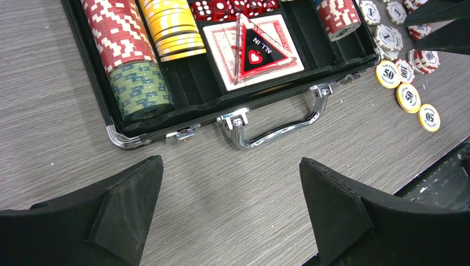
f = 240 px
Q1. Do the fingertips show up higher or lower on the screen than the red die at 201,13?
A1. Lower.

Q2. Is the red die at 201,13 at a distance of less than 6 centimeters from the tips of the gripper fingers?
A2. No.

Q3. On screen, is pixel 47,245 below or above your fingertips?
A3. Below.

